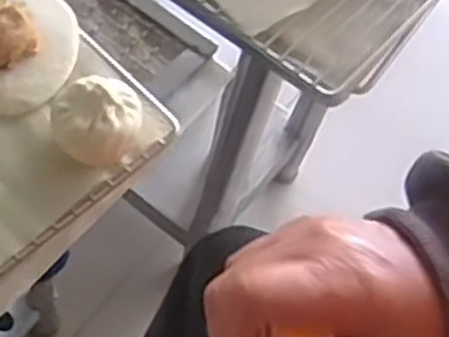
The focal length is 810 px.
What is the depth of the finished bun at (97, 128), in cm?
48.0
